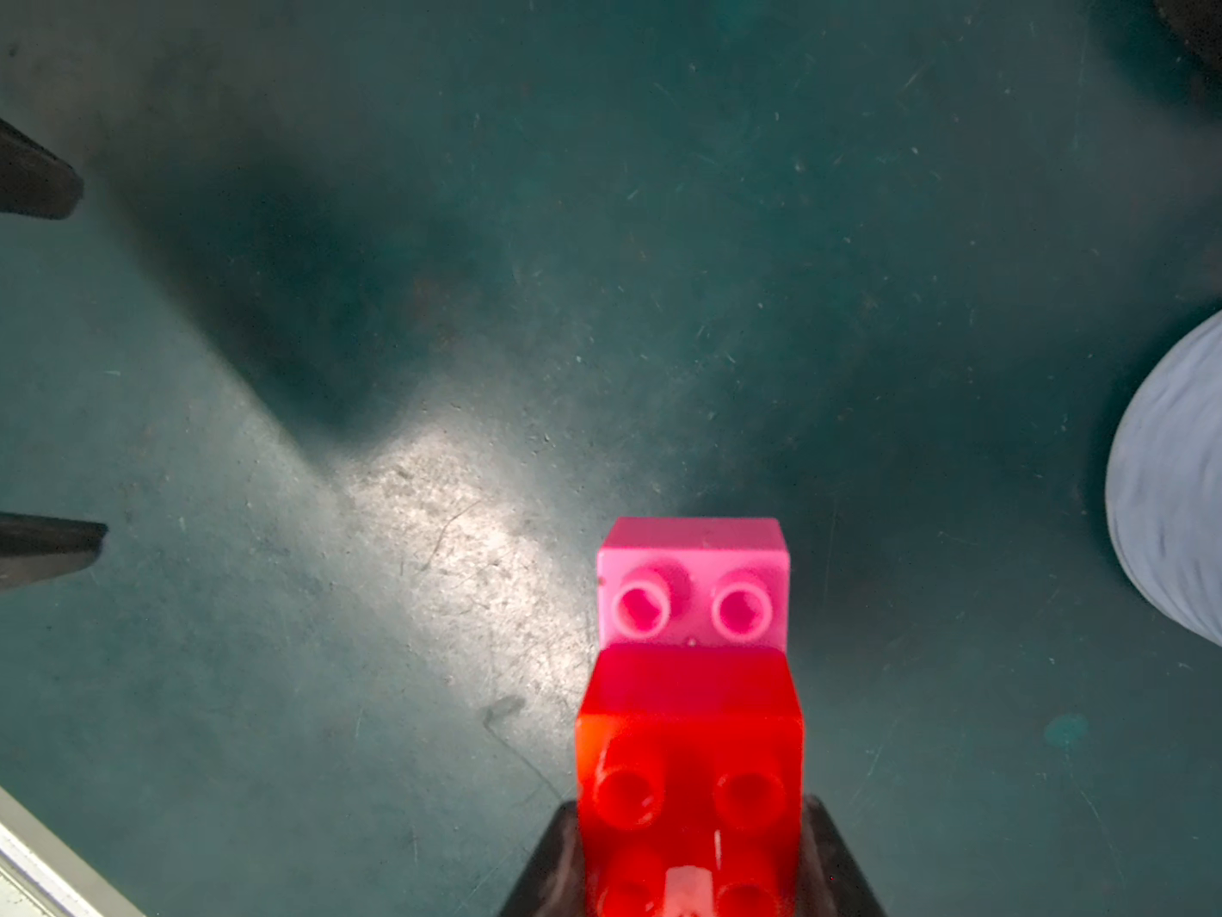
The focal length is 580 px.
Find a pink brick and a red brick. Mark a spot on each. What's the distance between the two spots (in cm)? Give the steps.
Pink brick: pixel (694, 582), depth: about 9.0 cm
Red brick: pixel (690, 789), depth: about 7.6 cm
Difference across the image: about 2.4 cm
Depth difference = 9.0 - 7.6 = 1.4 cm
Total distance = sqrt(difference across the image^2 + depth difference^2) = sqrt(2.4^2 + 1.4^2) = 2.8 cm
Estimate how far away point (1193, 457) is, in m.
0.138
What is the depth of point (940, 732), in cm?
19.5
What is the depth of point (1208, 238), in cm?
15.4
